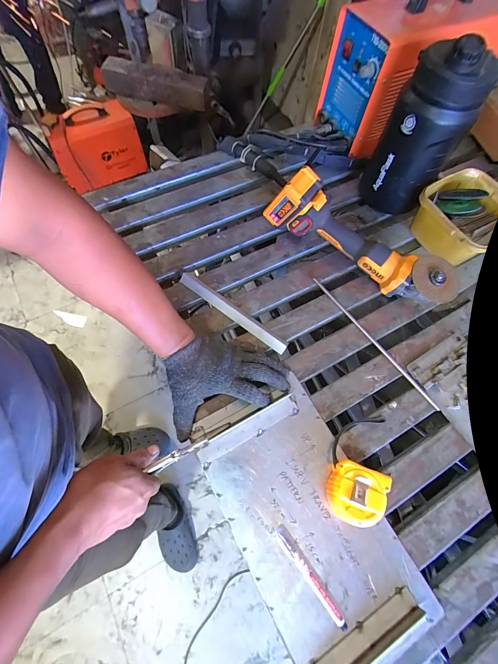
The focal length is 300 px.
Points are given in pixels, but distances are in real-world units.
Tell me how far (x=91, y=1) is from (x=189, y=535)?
8.845 feet

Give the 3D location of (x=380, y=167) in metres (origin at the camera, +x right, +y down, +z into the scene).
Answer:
(0.257, -0.322, 0.587)

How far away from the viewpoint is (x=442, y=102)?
45.0 cm

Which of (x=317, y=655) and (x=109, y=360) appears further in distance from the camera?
(x=109, y=360)

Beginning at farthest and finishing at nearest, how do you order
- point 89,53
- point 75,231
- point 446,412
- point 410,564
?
point 89,53, point 446,412, point 410,564, point 75,231

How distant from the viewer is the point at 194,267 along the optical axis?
60.8cm

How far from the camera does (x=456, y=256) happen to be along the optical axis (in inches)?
22.49

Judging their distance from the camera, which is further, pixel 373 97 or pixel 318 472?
pixel 373 97

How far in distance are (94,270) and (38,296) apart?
4.702 ft

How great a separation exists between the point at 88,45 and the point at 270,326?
2.29 meters

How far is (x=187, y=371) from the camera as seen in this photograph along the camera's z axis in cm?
45.9

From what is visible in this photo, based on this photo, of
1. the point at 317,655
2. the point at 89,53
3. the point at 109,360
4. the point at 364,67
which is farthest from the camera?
the point at 89,53

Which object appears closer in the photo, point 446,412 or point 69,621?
point 446,412

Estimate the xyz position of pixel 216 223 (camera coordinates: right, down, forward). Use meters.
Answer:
(-0.070, -0.230, 0.639)

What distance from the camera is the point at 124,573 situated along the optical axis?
3.522 feet

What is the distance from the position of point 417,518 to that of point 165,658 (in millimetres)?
1104

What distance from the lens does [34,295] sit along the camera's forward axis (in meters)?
1.49

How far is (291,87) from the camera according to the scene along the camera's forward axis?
1514 mm

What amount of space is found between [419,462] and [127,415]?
1171 mm

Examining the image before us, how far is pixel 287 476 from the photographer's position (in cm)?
45.2

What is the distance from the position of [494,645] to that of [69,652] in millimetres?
1251

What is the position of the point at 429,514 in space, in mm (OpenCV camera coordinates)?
(263, 267, 439)

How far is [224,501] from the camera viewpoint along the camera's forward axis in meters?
0.44
